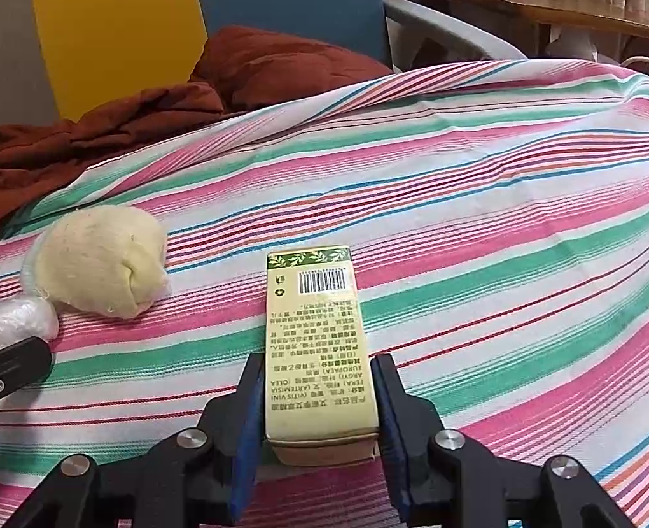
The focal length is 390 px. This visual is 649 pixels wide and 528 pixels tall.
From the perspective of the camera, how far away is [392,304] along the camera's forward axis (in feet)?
0.515

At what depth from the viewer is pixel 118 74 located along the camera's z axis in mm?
677

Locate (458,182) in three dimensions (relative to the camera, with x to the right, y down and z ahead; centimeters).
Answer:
(7.5, -4.5, 20.6)

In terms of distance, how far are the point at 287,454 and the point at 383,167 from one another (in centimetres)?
17.2

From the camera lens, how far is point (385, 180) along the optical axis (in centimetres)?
21.5

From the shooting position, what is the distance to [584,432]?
4.06 inches

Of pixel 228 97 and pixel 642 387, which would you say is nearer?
pixel 642 387

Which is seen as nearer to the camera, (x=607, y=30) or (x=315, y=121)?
(x=315, y=121)

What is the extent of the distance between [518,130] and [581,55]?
66.9 cm

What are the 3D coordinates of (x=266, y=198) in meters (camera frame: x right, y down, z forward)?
(-0.033, -0.037, 0.216)

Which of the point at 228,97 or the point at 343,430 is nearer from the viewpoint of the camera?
the point at 343,430

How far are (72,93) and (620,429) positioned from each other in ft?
3.214

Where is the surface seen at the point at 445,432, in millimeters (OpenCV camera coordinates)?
(28, 38, 80)

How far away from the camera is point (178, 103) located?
27.0cm

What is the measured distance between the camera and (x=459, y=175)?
21.1 cm

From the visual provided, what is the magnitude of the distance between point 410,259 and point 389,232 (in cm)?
2.0

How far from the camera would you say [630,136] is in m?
0.225

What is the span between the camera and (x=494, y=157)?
21.9 cm

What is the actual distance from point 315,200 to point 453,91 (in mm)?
172

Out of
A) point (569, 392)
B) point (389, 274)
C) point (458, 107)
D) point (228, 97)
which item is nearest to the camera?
point (569, 392)

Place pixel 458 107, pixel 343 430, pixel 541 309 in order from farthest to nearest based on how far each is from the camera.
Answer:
pixel 458 107, pixel 541 309, pixel 343 430

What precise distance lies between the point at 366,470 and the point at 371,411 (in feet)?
0.099

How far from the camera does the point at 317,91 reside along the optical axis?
41.9 centimetres
